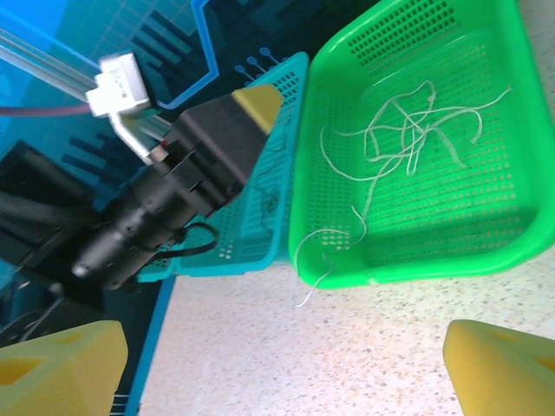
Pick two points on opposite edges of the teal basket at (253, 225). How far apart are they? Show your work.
Physical size ~ 29.1 cm
Opposite edges: (221, 275), (304, 88)
Apparent size = sqrt((304 - 221)**2 + (275 - 88)**2) = 205 px
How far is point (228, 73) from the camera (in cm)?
66.2
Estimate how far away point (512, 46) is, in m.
0.291
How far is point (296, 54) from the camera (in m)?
0.538
